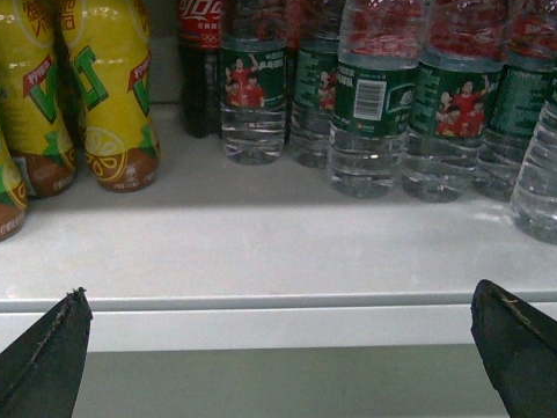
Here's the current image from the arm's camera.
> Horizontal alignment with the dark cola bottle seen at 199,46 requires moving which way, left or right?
left
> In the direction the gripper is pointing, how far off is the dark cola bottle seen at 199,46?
0.400 m
